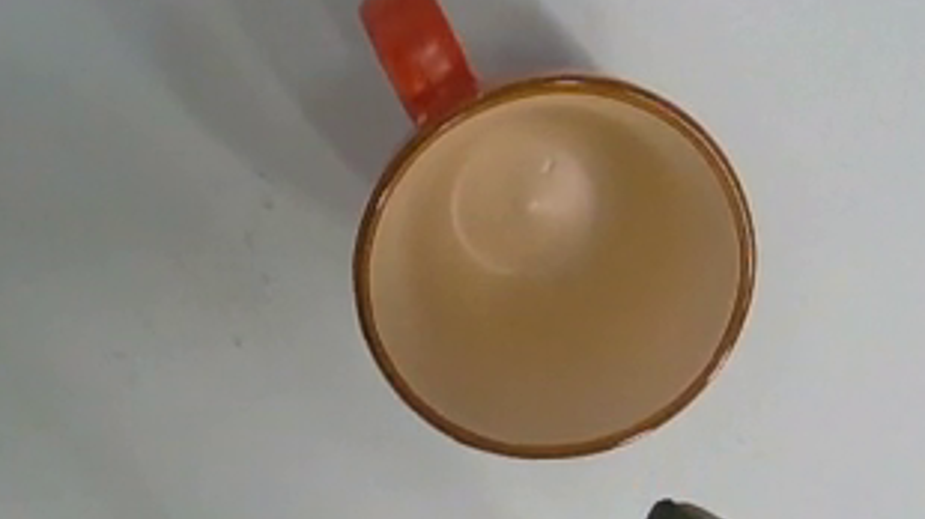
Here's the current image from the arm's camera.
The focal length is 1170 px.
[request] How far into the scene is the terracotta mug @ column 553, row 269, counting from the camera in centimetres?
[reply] 23.7 cm
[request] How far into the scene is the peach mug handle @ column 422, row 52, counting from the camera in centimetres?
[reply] 18.4 cm
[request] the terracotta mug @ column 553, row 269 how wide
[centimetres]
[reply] 6.1 cm
